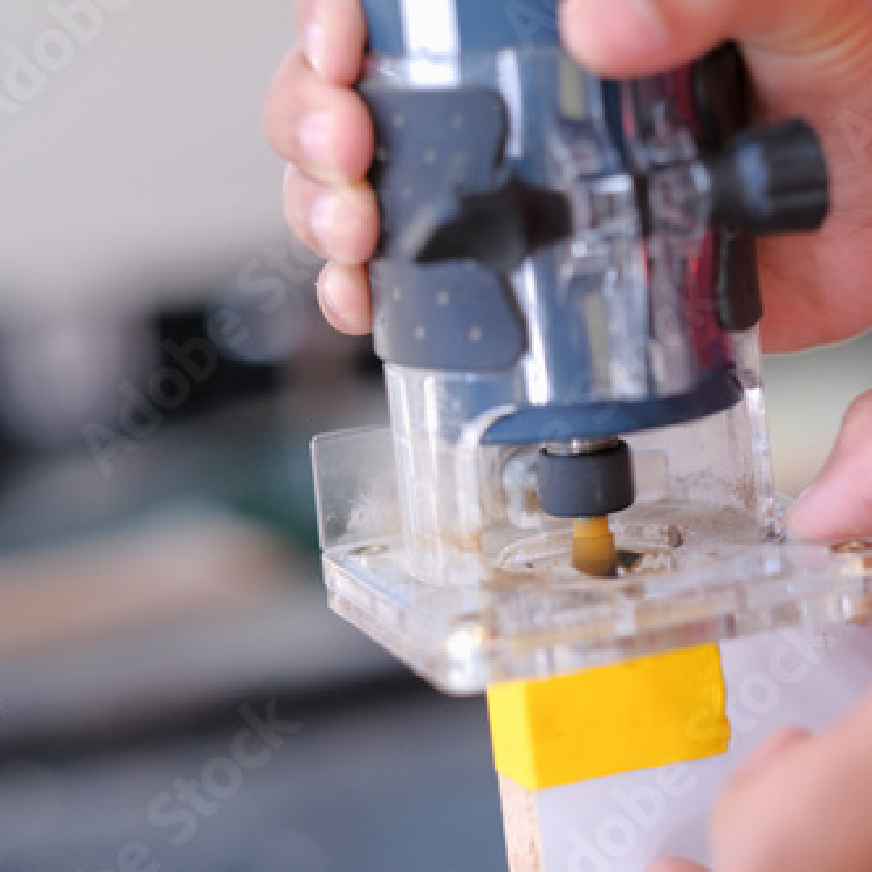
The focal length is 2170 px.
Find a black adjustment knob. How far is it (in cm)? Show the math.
Location: (771, 181)
Endpoints: (713, 195), (826, 168)
Apparent size = √((826 − 713)² + (195 − 168)²) = 116 px
Actual size ≈ 1.9 cm
Distance = focal length × actual size ÷ apparent size = 2170 × 1.9 ÷ 116 = 35.5 cm
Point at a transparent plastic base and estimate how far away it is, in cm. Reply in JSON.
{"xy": [564, 600], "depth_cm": 36.3}
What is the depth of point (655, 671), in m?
0.38
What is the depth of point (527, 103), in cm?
35.5
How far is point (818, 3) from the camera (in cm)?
41.7
